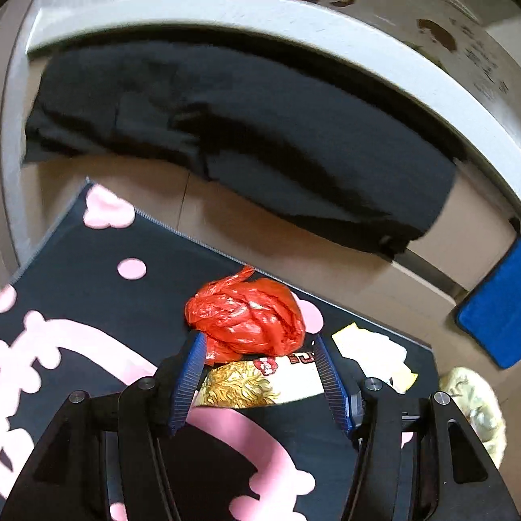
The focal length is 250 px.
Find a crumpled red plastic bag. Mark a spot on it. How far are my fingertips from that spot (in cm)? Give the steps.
Where the fingertips would meet: at (259, 335), depth ≈ 13.1 cm
Crumpled red plastic bag: at (246, 317), depth ≈ 20.2 cm
Ahead = object depth − fingertip depth = 20.2 − 13.1 = 7.1 cm
Right of the fingertips ≈ -1.1 cm
Down from the fingertips ≈ 0.3 cm
Straight-line distance = √(ahead² + right² + down²) = √(7.1² + (-1.1)² + 0.3²) = 7.2 cm
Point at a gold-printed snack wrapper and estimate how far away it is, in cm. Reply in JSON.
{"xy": [254, 385], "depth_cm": 18.3}
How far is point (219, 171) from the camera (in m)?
0.250
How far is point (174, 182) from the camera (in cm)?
30.3
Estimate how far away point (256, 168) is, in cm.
23.8
